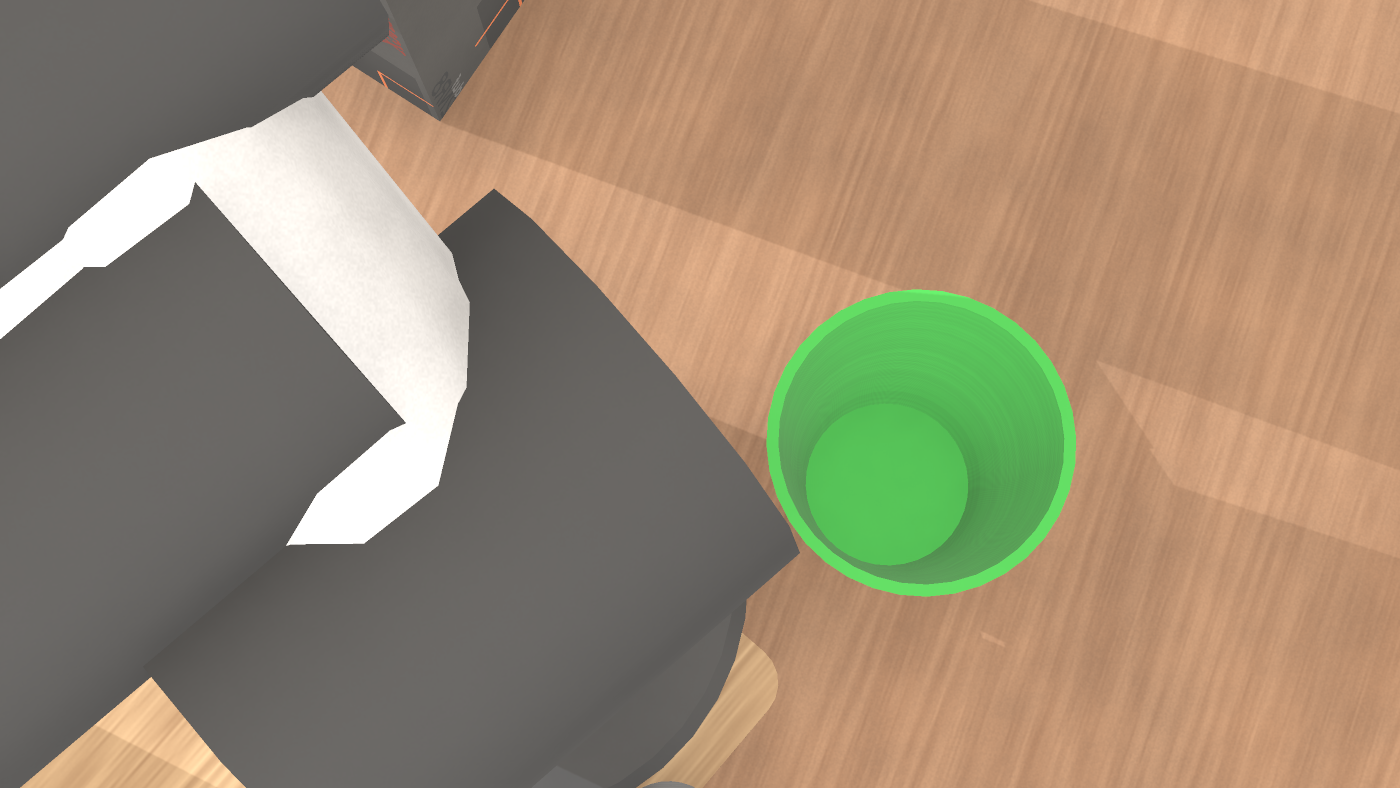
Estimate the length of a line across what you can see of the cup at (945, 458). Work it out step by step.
True size: about 7.7 cm
Edge pixels: (792, 356), (1050, 528)
Size in the image = sqrt((1050 - 792)^2 + (528 - 356)^2) = 310 px
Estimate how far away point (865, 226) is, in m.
0.617
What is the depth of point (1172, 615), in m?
0.598
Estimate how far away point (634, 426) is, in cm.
39.5
